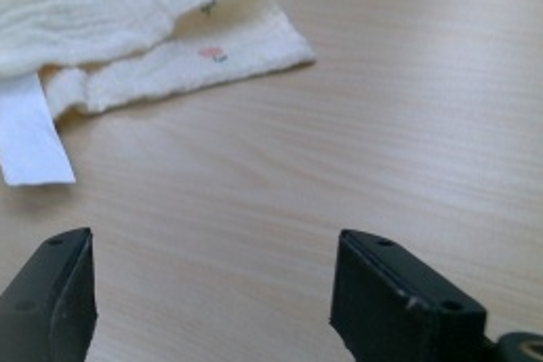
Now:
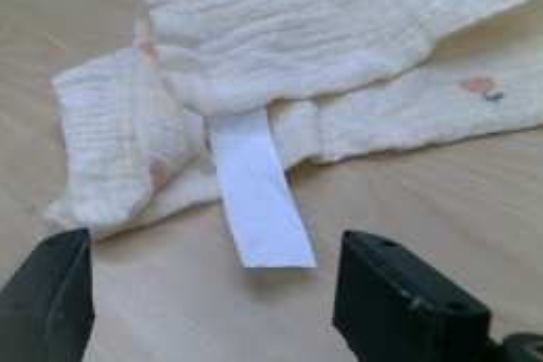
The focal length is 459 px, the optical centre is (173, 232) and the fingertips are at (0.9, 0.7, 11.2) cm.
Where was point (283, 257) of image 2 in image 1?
[44, 177]
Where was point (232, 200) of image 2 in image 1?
[5, 144]
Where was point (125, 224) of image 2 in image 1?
out of view
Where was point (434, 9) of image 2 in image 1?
out of view
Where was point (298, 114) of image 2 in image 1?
[67, 77]
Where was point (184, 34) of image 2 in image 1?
out of view
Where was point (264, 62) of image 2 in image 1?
[36, 37]
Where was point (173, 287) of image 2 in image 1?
out of view
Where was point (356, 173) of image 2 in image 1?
[118, 119]
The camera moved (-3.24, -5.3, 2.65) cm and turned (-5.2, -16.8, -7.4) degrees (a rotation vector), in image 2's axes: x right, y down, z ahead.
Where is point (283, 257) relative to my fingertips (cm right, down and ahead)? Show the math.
Match in image 1: (44, 177)
Lens distortion: small
Without the rotation = (44, 177) rotated by (5.2, 16.8, 7.4) degrees = (191, 129)
Disparity in y = 129 - 257 = -128 px
Pixels from centre = 129 - 232 = -103 px
Depth = (focal length * move down - pixels from centre * move ahead) / disparity = (459 * (-5.3) - (-103) * 2.65) / (-128) = (-2432.7 - (-272.95)) / (-128) = -2159.75 / (-128) = 16.9 cm
Right of the camera = (x - centre x) * depth / focal length = (283 - 173) * 16.9 / 459 = 4.1 cm
Down from the camera = (y - centre y) * depth / focal length = (257 - 232) * 16.9 / 459 = 0.9 cm
From the fingertips = (right, down, depth) - fingertips = (4.1, 0.9, 16.9) - (0.9, 0.7, 11.2) = (3.2, 0.2, 5.7) cm
Between the fingers? no
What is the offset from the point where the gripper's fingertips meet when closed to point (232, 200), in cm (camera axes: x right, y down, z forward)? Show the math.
Match in image 1: (5, 144)
Lens distortion: small
Without the rotation = (5, 144) rotated by (5.2, 16.8, 7.4) degrees = (159, 94)
Disparity in y = 94 - 200 = -106 px
Pixels from centre = 94 - 232 = -138 px
Depth = (focal length * move down - pixels from centre * move ahead) / disparity = (459 * (-5.3) - (-138) * 2.65) / (-106) = (-2432.7 - (-365.7)) / (-106) = -2067 / (-106) = 19.5 cm
Right of the camera = (x - centre x) * depth / focal length = (232 - 173) * 19.5 / 459 = 2.5 cm
Down from the camera = (y - centre y) * depth / focal length = (200 - 232) * 19.5 / 459 = -1.4 cm
From the fingertips = (right, down, depth) - fingertips = (2.5, -1.4, 19.5) - (0.9, 0.7, 11.2) = (1.6, -2.1, 8.3) cm
Between the fingers? no
